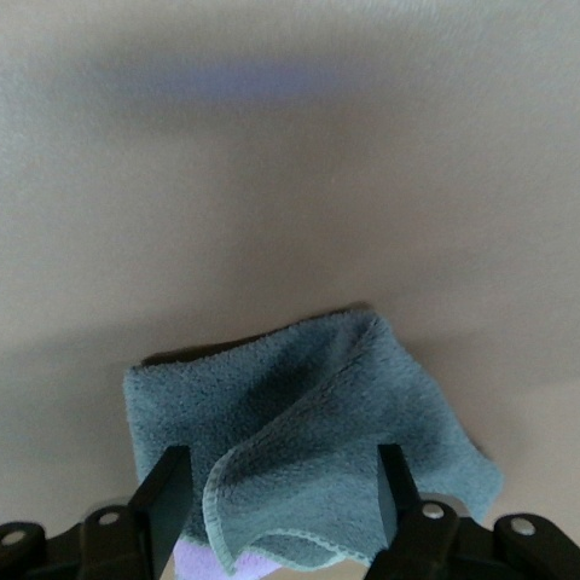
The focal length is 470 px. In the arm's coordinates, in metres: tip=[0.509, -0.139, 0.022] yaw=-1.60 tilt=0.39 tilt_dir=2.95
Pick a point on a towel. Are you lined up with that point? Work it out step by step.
Towel: at (282, 416)
Where the gripper would land: (285, 461)
Offset right in the picture ≈ -0.001 m
Offset up in the picture ≈ 0.017 m
Picture right, in the arm's axes = (cos(yaw), sin(yaw)) = (cos(-1.60), sin(-1.60)) = (-0.029, -1.000)
Picture up, in the arm's axes = (-sin(yaw), cos(yaw)) = (1.000, -0.029)
Move = offset right * picture right + offset up * picture up = -0.001 * (-0.029, -1.000) + 0.017 * (1.000, -0.029) = (0.017, 0.001) m
Goal = tip + move = (0.509, -0.139) + (0.017, 0.001) = (0.526, -0.138) m
Distance to move = sqrt(0.017^2 + 0.001^2) = 0.017 m
Lined up (within 0.02 m)? 0.017 < 0.02, so yes
